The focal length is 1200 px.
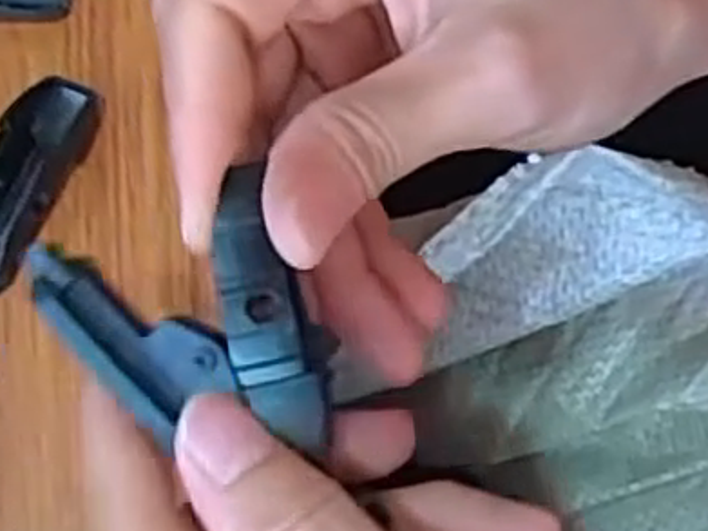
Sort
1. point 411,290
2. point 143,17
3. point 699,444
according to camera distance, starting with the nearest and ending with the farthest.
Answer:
1. point 411,290
2. point 143,17
3. point 699,444

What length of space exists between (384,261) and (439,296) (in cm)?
1.2

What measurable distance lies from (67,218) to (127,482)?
0.393 ft

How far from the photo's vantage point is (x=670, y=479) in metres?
0.411

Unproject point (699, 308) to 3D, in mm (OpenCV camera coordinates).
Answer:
(112, 14, 382)

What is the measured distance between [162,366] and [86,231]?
10.2 cm

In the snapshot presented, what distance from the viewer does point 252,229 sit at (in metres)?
0.201

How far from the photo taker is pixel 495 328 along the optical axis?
1.246 ft

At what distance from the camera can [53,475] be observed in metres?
0.274

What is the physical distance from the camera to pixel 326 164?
20.2cm

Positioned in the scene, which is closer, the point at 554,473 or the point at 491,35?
the point at 491,35

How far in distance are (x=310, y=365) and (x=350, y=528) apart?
0.031m

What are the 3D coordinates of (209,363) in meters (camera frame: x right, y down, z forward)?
(-0.024, 0.016, 0.200)

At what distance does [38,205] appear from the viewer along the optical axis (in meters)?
0.288

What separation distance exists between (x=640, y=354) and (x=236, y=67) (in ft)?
0.769

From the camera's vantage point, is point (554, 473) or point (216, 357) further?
point (554, 473)

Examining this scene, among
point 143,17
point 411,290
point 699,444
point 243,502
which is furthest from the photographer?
point 699,444

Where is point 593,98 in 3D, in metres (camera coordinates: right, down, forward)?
(0.043, -0.030, 0.214)

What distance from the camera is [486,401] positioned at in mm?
443

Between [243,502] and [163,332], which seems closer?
[243,502]

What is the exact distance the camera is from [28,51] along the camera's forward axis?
30.9 centimetres

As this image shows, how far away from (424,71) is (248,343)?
56mm

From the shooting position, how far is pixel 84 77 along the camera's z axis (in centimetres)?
30.4
